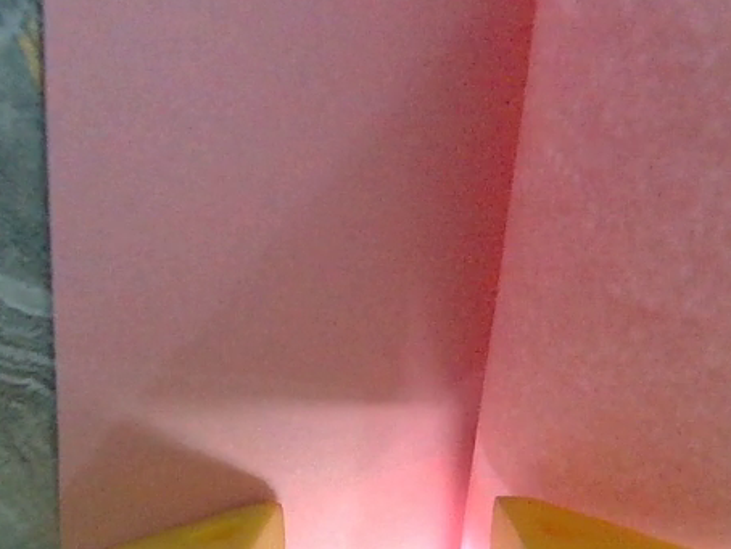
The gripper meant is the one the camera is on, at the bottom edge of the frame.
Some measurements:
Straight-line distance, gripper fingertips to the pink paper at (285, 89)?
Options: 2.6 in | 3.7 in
2.6 in
